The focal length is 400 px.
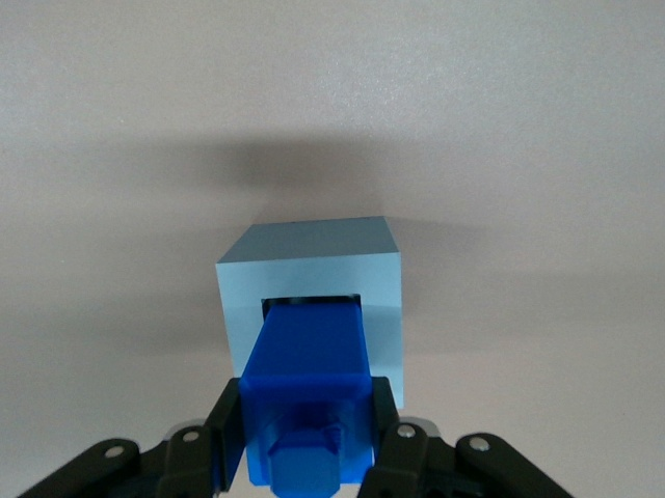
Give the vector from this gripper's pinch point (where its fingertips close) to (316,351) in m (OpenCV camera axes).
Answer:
(0.002, -0.014, 0.001)

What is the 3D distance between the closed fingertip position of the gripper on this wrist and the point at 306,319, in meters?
0.037

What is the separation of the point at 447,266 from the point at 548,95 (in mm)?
122

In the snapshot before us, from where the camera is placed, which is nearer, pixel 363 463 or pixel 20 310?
pixel 363 463

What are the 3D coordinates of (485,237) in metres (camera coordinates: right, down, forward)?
(0.100, -0.008, 0.268)

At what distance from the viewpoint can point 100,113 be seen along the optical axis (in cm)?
24.9

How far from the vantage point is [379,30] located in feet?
0.764

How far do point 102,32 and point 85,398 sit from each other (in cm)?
26.5

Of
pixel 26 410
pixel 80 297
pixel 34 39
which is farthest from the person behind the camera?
pixel 26 410

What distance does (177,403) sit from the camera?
311mm

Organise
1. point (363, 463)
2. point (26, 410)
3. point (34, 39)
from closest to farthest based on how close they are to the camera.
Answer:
point (363, 463) < point (34, 39) < point (26, 410)

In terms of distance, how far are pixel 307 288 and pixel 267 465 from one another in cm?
8.0

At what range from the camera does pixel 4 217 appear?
27.0cm

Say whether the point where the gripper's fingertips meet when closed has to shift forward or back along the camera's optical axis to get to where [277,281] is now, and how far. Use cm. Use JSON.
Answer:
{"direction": "forward", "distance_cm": 3.8}

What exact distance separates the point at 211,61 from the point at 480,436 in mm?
240

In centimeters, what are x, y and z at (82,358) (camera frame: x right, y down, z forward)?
(-19.3, 8.3, 30.1)

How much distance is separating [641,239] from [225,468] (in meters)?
0.290

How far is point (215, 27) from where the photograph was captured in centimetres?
23.4

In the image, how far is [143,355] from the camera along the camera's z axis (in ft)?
0.980

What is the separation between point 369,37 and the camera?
9.22 inches

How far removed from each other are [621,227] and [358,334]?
21.1 cm

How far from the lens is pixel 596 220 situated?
0.263 metres

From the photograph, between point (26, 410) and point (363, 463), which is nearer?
point (363, 463)

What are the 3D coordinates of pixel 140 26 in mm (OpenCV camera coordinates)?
(-116, -132, 234)

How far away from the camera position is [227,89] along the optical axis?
244mm

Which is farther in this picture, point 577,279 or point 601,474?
point 601,474

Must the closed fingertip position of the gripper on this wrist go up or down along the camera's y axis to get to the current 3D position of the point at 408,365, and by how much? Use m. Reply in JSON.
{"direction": "down", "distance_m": 0.033}
